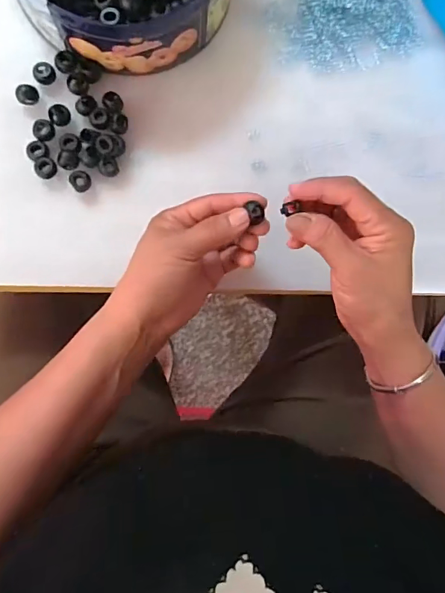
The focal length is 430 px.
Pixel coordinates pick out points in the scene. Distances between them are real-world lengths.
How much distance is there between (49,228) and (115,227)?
0.180 feet

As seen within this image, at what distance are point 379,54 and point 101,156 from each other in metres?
0.28

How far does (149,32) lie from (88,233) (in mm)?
171

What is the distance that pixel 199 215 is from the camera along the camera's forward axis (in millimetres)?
328

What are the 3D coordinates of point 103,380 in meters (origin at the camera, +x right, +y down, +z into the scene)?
(-0.086, 0.060, 0.320)

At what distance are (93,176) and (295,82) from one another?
205 millimetres

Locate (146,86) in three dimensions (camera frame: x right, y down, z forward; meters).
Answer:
(-0.067, -0.185, 0.380)

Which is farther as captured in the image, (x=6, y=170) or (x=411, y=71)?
(x=411, y=71)

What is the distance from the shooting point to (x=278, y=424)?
0.47m

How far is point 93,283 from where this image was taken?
15.51 inches

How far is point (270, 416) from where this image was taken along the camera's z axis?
0.48m

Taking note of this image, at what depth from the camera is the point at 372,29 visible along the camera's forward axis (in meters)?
0.40

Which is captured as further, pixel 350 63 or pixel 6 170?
pixel 350 63

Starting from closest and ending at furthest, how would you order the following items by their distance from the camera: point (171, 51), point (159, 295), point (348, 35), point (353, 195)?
point (353, 195) < point (159, 295) < point (171, 51) < point (348, 35)

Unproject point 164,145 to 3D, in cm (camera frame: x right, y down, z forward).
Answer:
(-5.2, -13.5, 38.5)

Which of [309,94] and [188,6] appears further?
[309,94]

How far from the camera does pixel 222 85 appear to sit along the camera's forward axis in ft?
1.28

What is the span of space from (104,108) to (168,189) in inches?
3.37

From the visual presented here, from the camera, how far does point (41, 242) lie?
380mm

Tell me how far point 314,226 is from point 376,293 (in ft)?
0.20

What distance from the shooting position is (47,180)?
1.224ft

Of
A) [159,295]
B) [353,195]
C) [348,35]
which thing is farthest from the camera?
[348,35]

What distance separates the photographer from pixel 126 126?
37.0 centimetres
